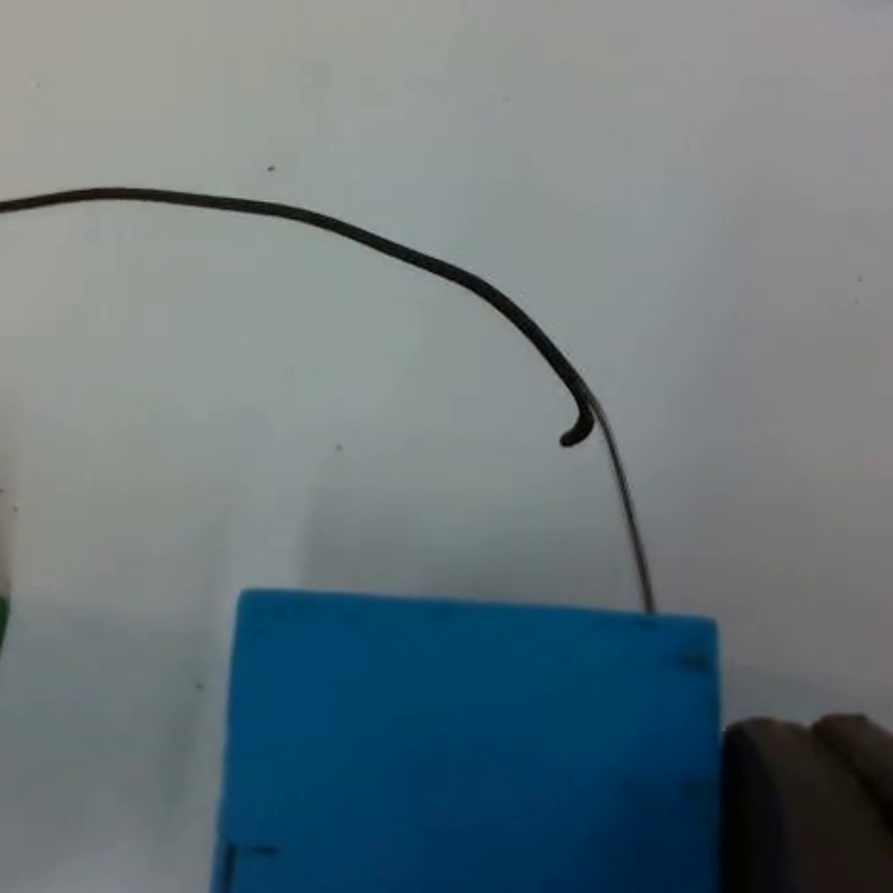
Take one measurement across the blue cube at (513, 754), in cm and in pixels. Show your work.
Physical size ≈ 4.5 cm
Edge pixels: (227, 751), (718, 757)
Size in pixels = sqrt((718 - 227)^2 + (757 - 751)^2) = 491 px
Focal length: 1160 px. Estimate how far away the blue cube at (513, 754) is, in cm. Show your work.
Distance = focal length * physical size / size in pixels = 1160 * 4.5 / 491 = 10.6 cm
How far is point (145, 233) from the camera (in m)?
0.194
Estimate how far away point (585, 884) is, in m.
0.104
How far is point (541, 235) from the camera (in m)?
0.184
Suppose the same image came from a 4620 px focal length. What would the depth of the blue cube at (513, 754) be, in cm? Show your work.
Distance = focal length * physical size / size in pixels = 4620 * 4.5 / 491 = 42.3 cm
